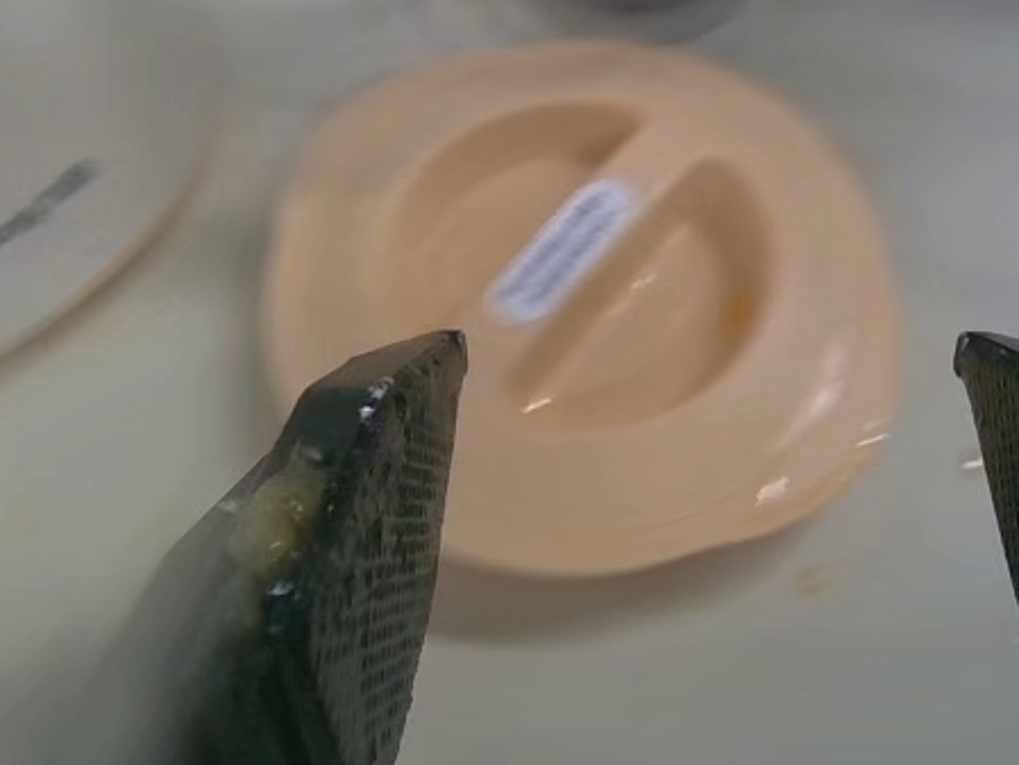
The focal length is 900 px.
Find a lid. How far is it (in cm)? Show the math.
Location: (652, 253)
Endpoints: (266, 356), (883, 263)
Apparent span = √((883 − 266)² + (356 − 263)²) = 624 px
Actual span ≈ 12.8 cm
Depth = focal length × actual span / apparent span = 900 × 12.8 / 624 = 18.5 cm
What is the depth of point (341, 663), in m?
0.062
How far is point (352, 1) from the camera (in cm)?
24.8
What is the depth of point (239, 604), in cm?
5.6
